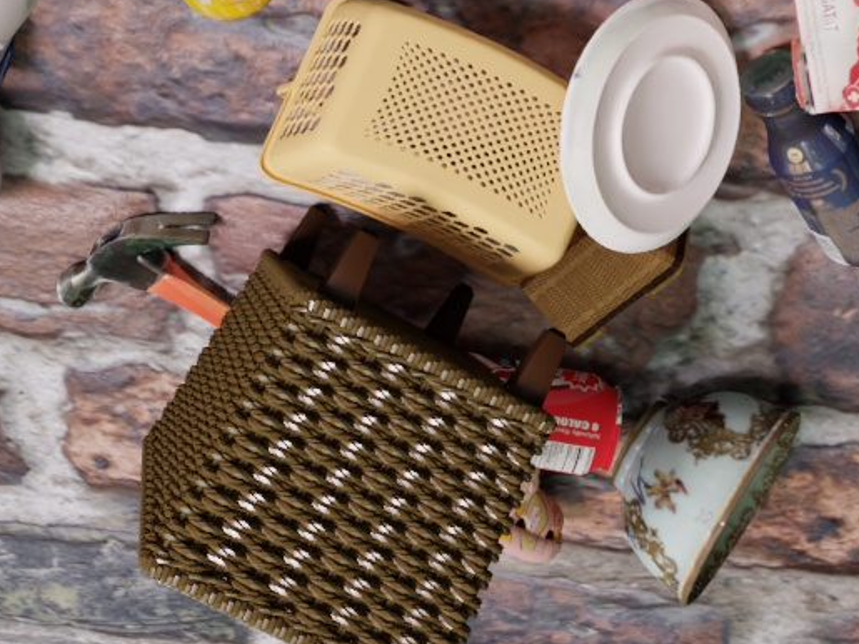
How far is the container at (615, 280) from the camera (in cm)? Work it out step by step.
Opposite edges: (557, 330), (688, 232)
Real size ~ 11.0 cm
Size in the image = sqrt((688 - 557)**2 + (330 - 232)**2) = 164 px
Focal length ~ 1530 px
Depth = focal length * real size / size in the image = 1530 * 11.0 / 164 = 102.6 cm
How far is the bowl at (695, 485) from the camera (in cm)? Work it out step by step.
Opposite edges: (795, 410), (675, 595)
Real size ~ 16.1 cm
Size in the image = sqrt((795 - 675)**2 + (595 - 410)**2) = 221 px
Depth = focal length * real size / size in the image = 1530 * 16.1 / 221 = 111.5 cm
